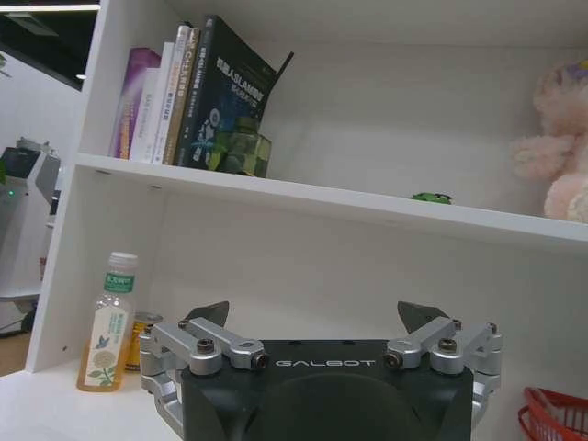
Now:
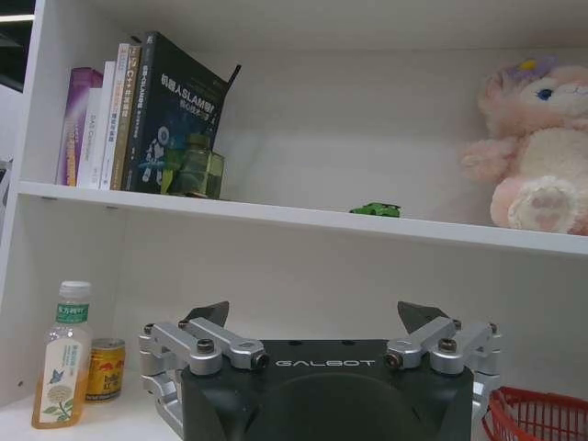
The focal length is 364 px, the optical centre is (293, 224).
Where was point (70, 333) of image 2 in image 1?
[116, 302]
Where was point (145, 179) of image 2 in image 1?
[196, 158]
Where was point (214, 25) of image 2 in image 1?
[269, 13]
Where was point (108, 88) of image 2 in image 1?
[166, 68]
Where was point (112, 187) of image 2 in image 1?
[164, 163]
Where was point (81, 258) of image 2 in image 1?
[125, 233]
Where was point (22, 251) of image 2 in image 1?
[75, 220]
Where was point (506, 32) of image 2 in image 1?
[568, 29]
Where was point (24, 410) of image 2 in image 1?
[69, 372]
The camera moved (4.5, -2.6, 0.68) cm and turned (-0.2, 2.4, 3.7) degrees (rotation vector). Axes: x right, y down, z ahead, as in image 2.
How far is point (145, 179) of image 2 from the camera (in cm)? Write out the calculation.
In image 1: (196, 158)
Lens distortion: small
With the camera's turn undone = (196, 158) rotated by (0.2, -2.4, -3.7) degrees = (175, 163)
Shift in x = 175 - 145 = 30 px
Pixels from centre = 175 - 293 = -118 px
Depth = (focal length * move right - pixels from centre * move ahead) / shift = (364 * 4.5 - (-118) * 0.68) / 30 = (1638 - (-80.24)) / 30 = 1718.24 / 30 = 57.3 cm
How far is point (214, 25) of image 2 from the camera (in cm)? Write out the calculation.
In image 1: (269, 13)
Lens distortion: small
With the camera's turn undone = (269, 13) rotated by (0.2, -2.4, -3.7) degrees = (240, 13)
Shift in x = 240 - 214 = 26 px
Pixels from centre = 240 - 293 = -53 px
Depth = (focal length * move right - pixels from centre * move ahead) / shift = (364 * 4.5 - (-53) * 0.68) / 26 = (1638 - (-36.04)) / 26 = 1674.04 / 26 = 64.4 cm
